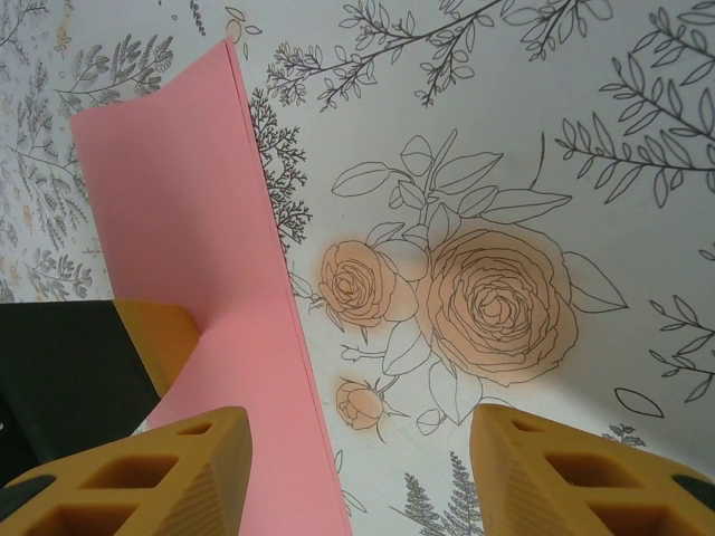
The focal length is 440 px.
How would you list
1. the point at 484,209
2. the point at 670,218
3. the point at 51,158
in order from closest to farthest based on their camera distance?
1. the point at 670,218
2. the point at 484,209
3. the point at 51,158

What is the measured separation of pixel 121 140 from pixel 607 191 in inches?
7.66

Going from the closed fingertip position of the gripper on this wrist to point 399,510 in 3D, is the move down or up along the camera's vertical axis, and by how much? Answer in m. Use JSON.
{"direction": "down", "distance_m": 0.043}

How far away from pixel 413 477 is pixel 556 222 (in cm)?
8.6

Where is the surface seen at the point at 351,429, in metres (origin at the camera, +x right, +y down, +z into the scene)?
(-0.002, 0.053, 0.144)

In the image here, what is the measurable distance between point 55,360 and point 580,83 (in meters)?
0.151

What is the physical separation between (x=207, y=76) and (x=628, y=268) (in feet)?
0.465

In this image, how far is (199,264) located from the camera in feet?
0.580

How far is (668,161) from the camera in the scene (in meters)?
0.080

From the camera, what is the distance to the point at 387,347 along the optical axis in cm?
12.8

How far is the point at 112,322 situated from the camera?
13.8cm

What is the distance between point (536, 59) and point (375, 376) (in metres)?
0.093

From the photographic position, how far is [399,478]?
0.135 meters

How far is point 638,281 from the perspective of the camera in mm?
87

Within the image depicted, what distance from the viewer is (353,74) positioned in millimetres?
117

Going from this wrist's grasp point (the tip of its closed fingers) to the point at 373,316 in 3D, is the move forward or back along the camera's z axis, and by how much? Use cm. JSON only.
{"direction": "forward", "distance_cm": 3.6}

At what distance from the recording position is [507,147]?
97mm

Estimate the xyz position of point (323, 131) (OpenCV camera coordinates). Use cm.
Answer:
(-1.0, -3.9, 12.7)

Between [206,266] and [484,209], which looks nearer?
[484,209]

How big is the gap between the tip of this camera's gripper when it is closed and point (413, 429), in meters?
0.040

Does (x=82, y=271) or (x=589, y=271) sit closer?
(x=589, y=271)

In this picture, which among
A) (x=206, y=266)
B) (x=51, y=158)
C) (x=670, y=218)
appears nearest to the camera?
(x=670, y=218)

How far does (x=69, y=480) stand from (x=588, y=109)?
0.110 meters

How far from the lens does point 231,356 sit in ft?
0.579

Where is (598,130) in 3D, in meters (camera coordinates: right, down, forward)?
(0.047, -0.027, 0.086)

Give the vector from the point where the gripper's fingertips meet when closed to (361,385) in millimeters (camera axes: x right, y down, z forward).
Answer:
(0, 3, 44)

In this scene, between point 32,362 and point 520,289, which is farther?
point 32,362
